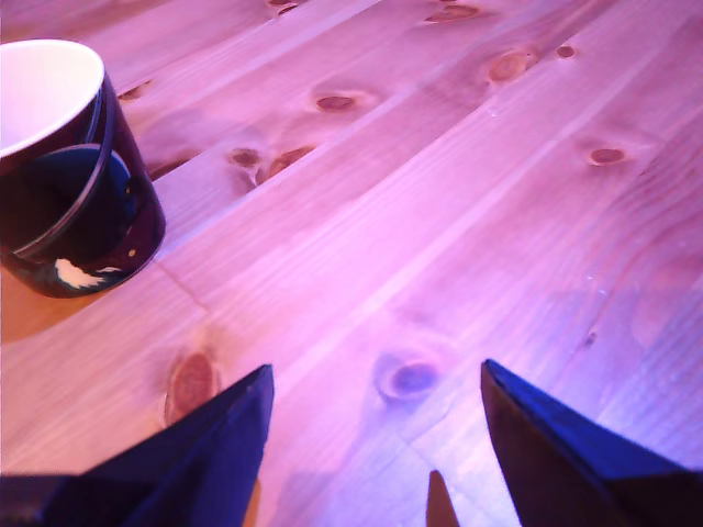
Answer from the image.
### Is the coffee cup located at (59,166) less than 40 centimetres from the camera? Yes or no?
Yes.

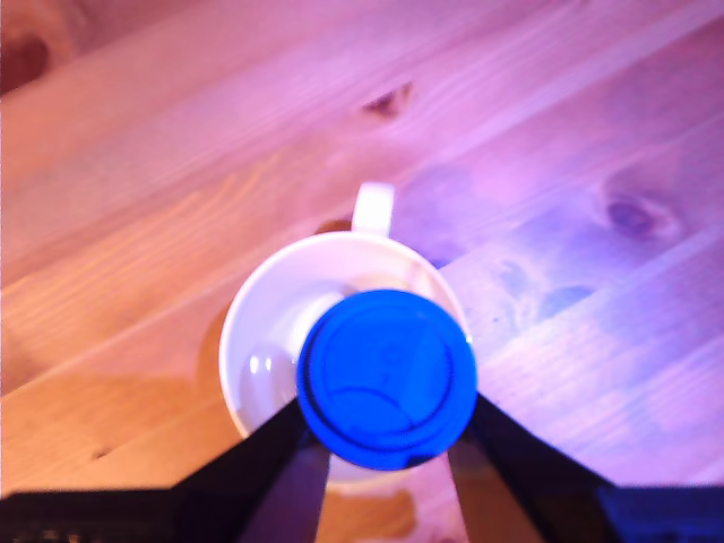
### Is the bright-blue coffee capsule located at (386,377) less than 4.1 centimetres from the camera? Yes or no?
No.

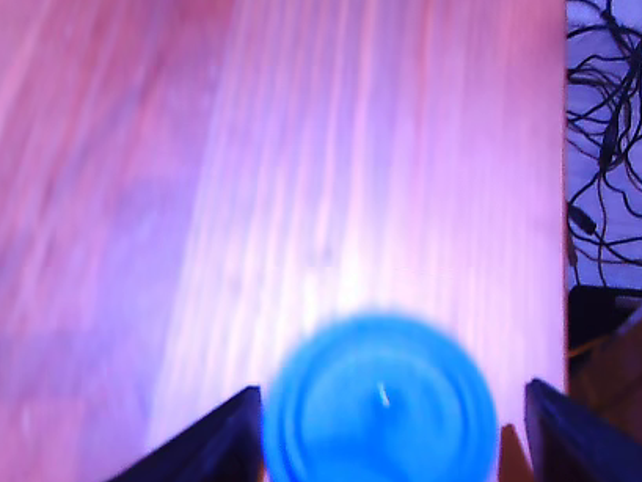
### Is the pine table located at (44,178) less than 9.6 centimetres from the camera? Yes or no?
No.

